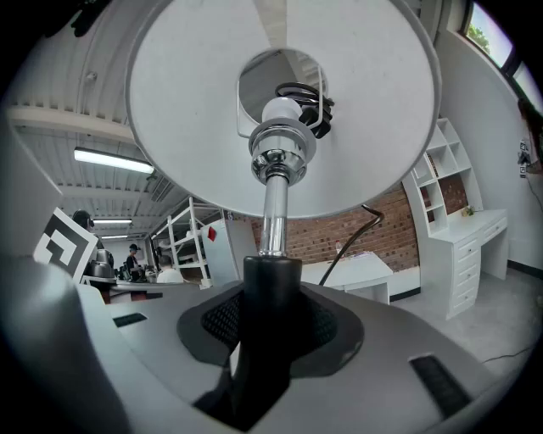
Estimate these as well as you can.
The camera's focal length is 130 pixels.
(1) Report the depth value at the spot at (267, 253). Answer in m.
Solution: 0.081 meters
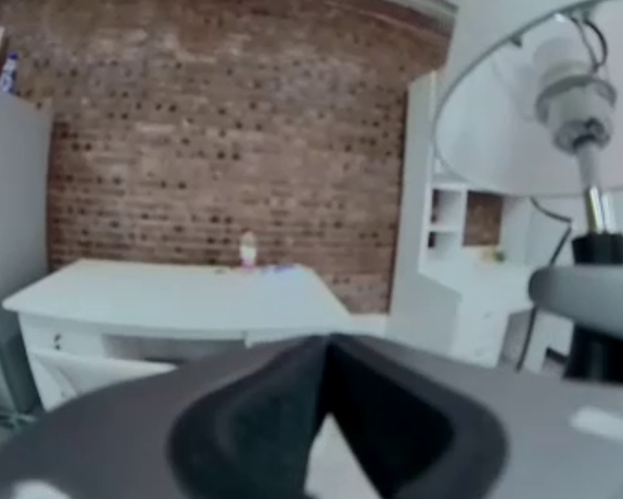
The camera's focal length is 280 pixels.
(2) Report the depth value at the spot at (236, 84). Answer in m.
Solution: 1.325 meters
